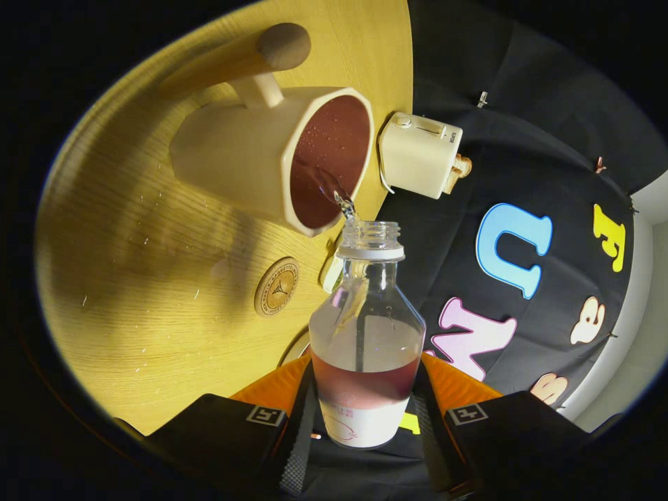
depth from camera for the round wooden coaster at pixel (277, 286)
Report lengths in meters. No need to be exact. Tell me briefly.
I'd say 0.29 m.
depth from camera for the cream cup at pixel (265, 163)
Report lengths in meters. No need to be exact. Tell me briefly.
I'd say 0.07 m.
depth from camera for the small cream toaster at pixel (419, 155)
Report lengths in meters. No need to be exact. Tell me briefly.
I'd say 0.38 m.
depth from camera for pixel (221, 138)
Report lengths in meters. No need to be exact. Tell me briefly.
I'd say 0.09 m.
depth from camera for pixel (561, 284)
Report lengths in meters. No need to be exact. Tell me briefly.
I'd say 0.51 m.
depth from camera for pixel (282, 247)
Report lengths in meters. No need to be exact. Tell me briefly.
I'd say 0.29 m.
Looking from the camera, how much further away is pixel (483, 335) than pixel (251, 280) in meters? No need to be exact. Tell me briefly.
The gap is 0.32 m.
